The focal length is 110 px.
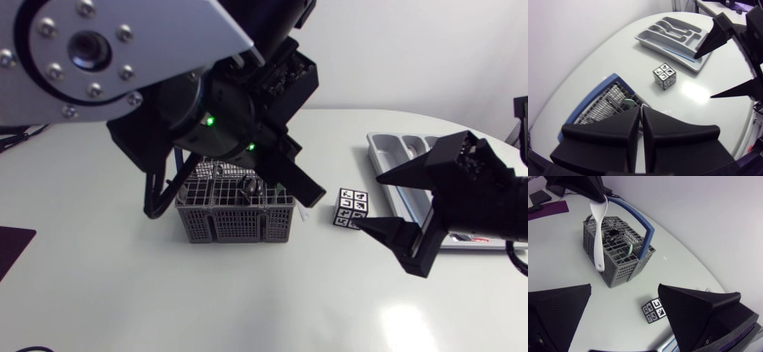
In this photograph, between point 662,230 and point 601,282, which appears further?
point 662,230

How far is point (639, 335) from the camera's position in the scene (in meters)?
0.268

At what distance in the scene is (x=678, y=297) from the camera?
7.5 centimetres

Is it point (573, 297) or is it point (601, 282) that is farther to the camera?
point (601, 282)

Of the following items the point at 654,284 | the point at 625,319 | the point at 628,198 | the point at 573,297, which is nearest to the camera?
the point at 573,297

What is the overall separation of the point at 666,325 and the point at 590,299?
0.248 meters

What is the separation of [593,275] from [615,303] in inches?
4.55

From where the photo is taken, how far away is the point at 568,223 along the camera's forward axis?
44.1 centimetres

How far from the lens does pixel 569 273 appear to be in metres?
0.296

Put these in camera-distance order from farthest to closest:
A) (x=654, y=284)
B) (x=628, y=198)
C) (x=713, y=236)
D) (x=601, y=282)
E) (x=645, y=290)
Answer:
(x=628, y=198), (x=713, y=236), (x=654, y=284), (x=645, y=290), (x=601, y=282)

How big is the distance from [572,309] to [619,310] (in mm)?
257

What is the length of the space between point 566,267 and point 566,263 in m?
0.022

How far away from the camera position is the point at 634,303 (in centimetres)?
33.1

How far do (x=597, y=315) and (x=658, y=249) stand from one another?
0.429 metres

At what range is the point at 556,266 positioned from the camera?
28.6 cm

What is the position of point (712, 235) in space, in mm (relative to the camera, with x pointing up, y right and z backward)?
(166, 426, -585)

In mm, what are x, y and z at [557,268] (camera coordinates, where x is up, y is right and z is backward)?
(-20, -285, -283)

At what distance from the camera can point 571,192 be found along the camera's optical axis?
0.729 metres

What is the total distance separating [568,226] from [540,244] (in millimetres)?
176

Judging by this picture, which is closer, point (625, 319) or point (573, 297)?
point (573, 297)

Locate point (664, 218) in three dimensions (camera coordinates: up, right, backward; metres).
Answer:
(0.327, 0.148, -0.765)

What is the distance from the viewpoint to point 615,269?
0.865 ft

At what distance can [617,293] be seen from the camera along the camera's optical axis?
32.7 cm
